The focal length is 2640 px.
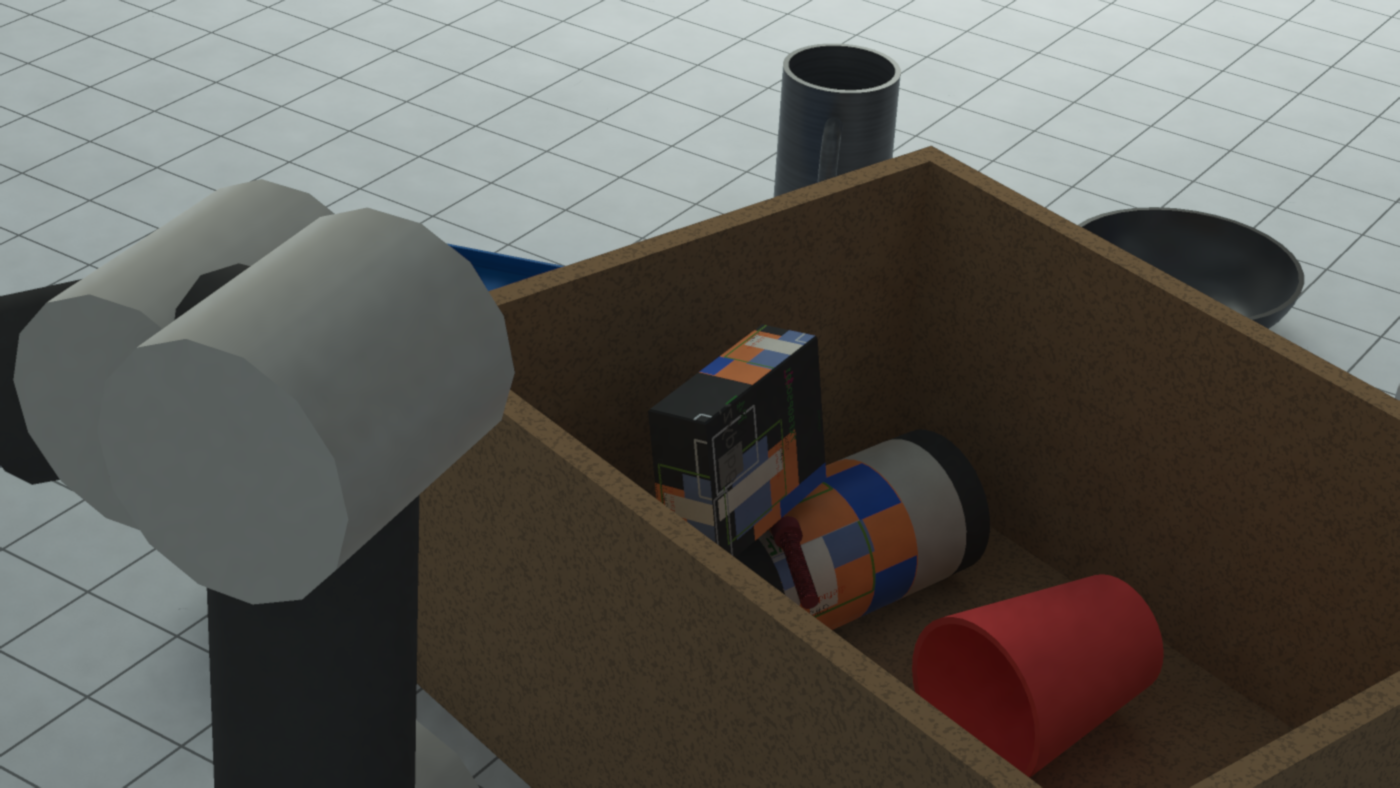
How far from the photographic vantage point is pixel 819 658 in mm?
891

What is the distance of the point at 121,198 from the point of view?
1508mm

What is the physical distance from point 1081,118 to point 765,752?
0.817 meters

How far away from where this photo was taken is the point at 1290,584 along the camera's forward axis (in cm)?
111.3

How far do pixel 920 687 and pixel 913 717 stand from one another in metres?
0.248

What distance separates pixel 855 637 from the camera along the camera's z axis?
1178 millimetres

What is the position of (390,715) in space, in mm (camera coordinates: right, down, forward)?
(-93, 96, 791)

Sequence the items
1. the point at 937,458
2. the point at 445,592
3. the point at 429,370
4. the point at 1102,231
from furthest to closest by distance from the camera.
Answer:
1. the point at 1102,231
2. the point at 937,458
3. the point at 445,592
4. the point at 429,370

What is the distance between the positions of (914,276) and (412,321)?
0.541 m

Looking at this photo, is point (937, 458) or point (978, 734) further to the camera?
point (937, 458)

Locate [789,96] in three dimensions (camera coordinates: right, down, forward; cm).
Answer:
(4.9, -16.3, 144.8)

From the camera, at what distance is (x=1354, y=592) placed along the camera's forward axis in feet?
3.560

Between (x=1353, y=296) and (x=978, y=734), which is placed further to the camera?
(x=1353, y=296)

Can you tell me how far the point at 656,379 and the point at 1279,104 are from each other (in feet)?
2.251

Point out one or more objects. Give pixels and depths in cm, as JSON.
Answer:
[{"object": "bolt", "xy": [795, 559], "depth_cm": 110.3}]

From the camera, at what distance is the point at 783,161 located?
147.0cm

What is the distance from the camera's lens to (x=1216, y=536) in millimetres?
1139

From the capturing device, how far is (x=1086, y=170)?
160.0 cm
